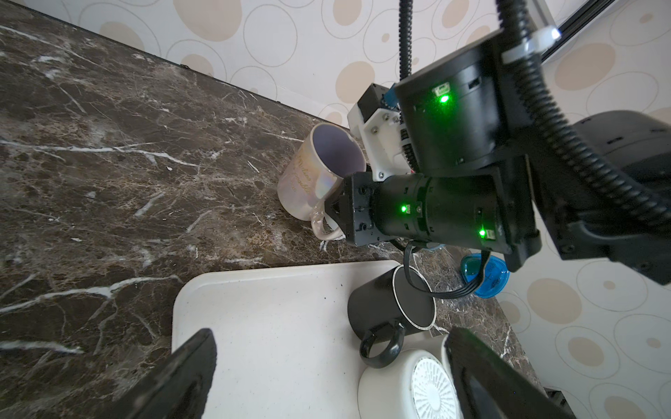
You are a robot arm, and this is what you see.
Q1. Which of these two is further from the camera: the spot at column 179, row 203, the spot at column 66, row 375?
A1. The spot at column 179, row 203.

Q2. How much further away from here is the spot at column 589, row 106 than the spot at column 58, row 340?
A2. 382 millimetres.

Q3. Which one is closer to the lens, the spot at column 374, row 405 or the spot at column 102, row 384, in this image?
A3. The spot at column 102, row 384.

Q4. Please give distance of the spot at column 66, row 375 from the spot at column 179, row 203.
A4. 173 millimetres.

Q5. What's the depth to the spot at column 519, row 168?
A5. 138 millimetres.

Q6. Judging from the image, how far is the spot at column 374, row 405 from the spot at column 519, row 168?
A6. 271 millimetres.

